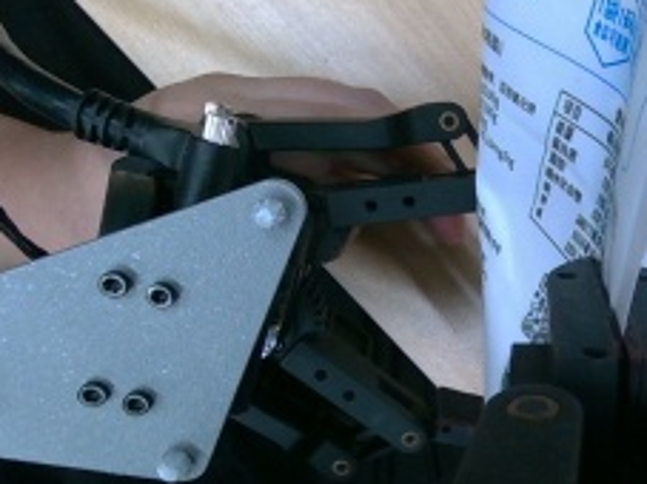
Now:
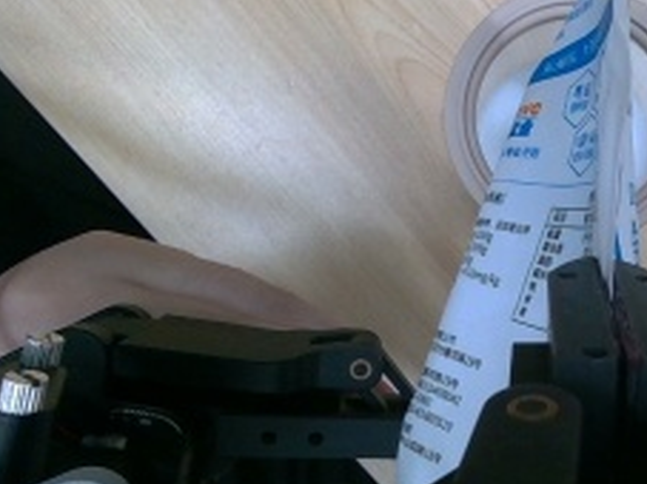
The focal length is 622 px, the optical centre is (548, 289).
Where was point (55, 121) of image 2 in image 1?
[120, 41]
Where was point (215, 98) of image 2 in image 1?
[278, 9]
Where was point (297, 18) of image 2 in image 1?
out of view
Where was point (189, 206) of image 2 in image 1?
hidden
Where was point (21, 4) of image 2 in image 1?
out of view
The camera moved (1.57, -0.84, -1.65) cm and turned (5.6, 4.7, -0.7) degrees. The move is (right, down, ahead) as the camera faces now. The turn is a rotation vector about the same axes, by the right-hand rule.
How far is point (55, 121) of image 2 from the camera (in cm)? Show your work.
Same point in image 1: (120, 41)
Lens distortion: small
With the camera's turn undone = (120, 41) rotated by (-5.6, -4.7, 0.7) degrees = (60, 91)
Shift in y = 91 - 121 = -30 px
Pixels from centre = 91 - 289 = -198 px
Depth = (focal length * move down - pixels from centre * move ahead) / shift = (622 * (-0.84) - (-198) * (-1.65)) / (-30) = (-522.48 - 326.7) / (-30) = -849.18 / (-30) = 28.3 cm
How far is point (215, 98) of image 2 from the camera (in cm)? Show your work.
Same point in image 1: (278, 9)
Lens distortion: small
With the camera's turn undone = (278, 9) rotated by (-5.6, -4.7, 0.7) degrees = (230, 66)
Shift in y = 66 - 98 = -32 px
Pixels from centre = 66 - 289 = -223 px
Depth = (focal length * move down - pixels from centre * move ahead) / shift = (622 * (-0.84) - (-223) * (-1.65)) / (-32) = (-522.48 - 367.95) / (-32) = -890.43 / (-32) = 27.8 cm
